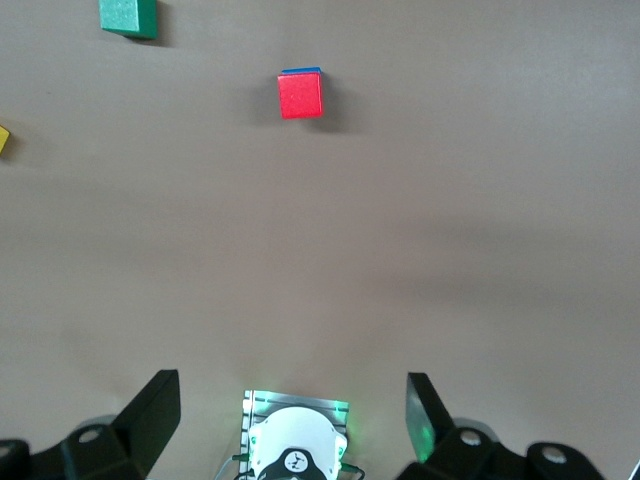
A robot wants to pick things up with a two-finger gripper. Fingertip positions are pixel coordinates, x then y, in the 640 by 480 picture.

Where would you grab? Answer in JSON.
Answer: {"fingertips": [[274, 98], [331, 94]]}

